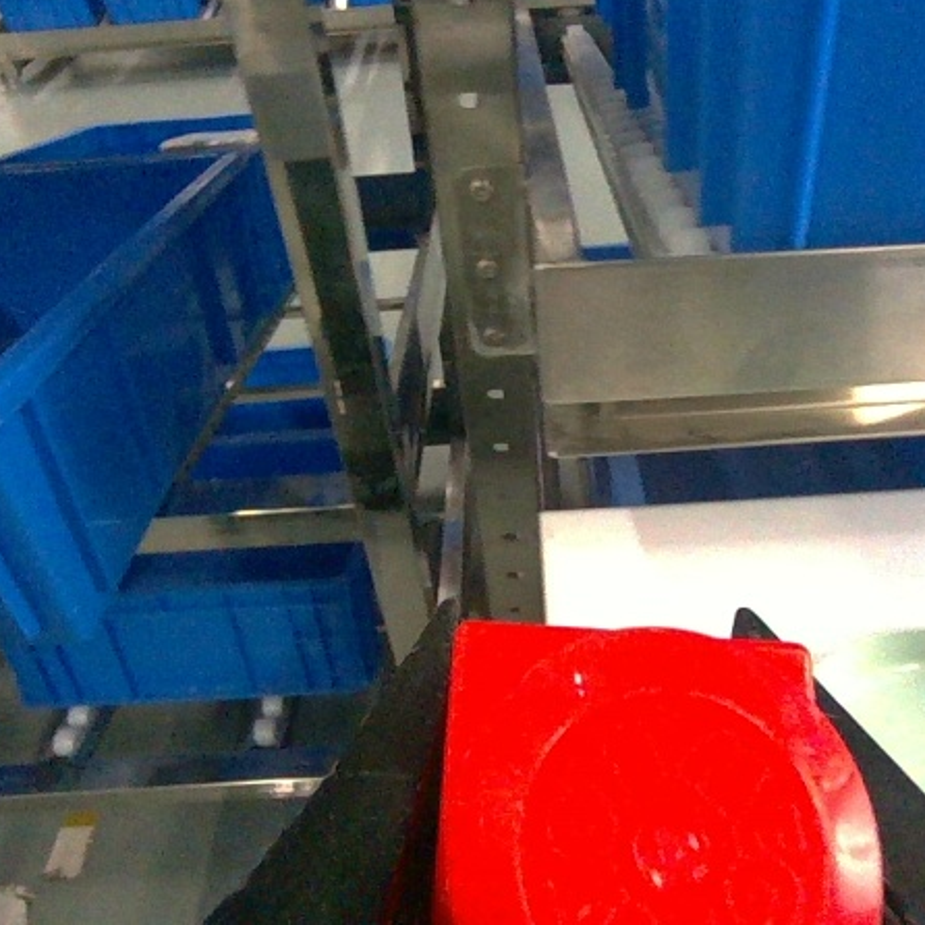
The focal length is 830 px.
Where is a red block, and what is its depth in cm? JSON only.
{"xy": [643, 778], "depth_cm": 6.4}
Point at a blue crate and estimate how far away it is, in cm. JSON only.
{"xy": [50, 322], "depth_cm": 44.9}
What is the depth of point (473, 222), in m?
0.47
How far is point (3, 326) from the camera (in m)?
0.83
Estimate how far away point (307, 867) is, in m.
0.06
